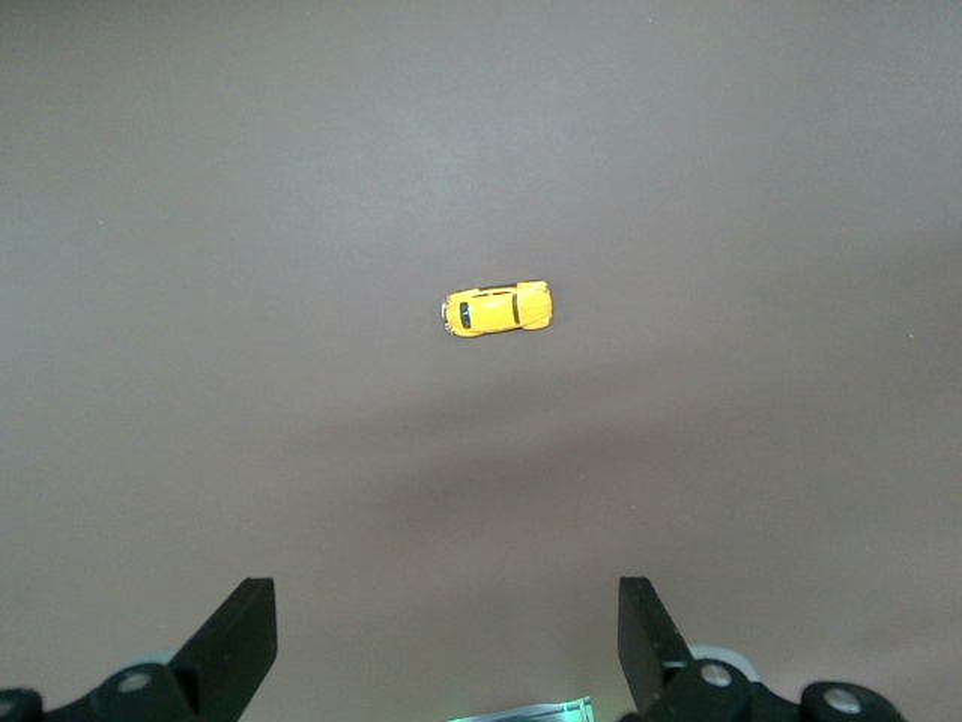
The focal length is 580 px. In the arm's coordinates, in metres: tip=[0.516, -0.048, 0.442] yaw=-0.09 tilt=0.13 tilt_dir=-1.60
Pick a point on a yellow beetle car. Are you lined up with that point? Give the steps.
Yellow beetle car: pixel (492, 309)
Going straight down, the gripper lands at: (471, 336)
Gap right in the image ≈ 0.020 m
Gap up in the image ≈ 0.029 m
Image right, in the arm's axes = (cos(yaw), sin(yaw)) = (cos(-0.09), sin(-0.09)) = (0.996, -0.090)
Image up, in the arm's axes = (-sin(yaw), cos(yaw)) = (0.090, 0.996)
Move = gap right · image right + gap up · image up = 0.020 · (0.996, -0.090) + 0.029 · (0.090, 0.996) = (0.023, 0.027) m
Target = tip + move = (0.516, -0.048) + (0.023, 0.027) = (0.539, -0.021) m
Length of the move = √(0.023² + 0.027²) = 0.035 m
Lined up (within 0.02 m)? 0.035 ≥ 0.02, so no
